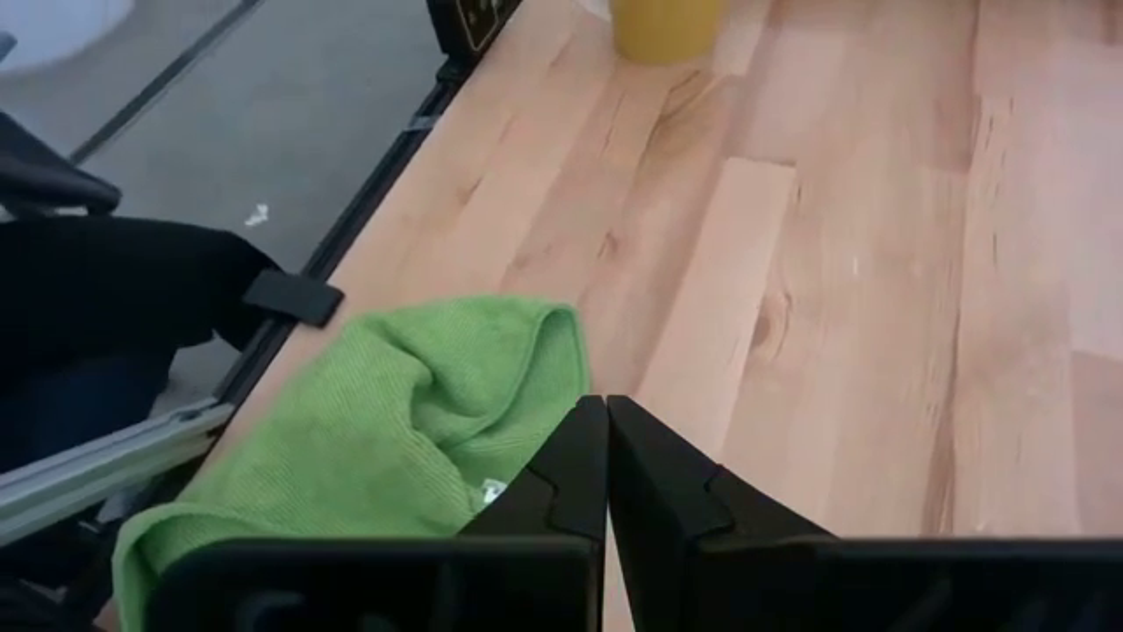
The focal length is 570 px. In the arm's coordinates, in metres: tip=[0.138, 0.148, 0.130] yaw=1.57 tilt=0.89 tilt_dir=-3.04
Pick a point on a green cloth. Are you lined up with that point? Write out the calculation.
Green cloth: at (418, 413)
Spot straight below the gripper: (625, 549)
Offset right in the picture ≈ -0.089 m
Offset up in the picture ≈ 0.055 m
Picture right, in the arm's axes = (cos(yaw), sin(yaw)) = (cos(1.57), sin(1.57)) = (0.001, 1.000)
Picture up, in the arm's axes = (-sin(yaw), cos(yaw)) = (-1.000, 0.001)
Move = offset right · picture right + offset up · picture up = -0.089 · (0.001, 1.000) + 0.055 · (-1.000, 0.001) = (-0.055, -0.089) m
Goal = tip + move = (0.138, 0.148) + (-0.055, -0.089) = (0.083, 0.059) m
Distance to move = √((-0.055)² + (-0.089)²) = 0.105 m
Lined up (within 0.02 m)? 0.105 ≥ 0.02, so no
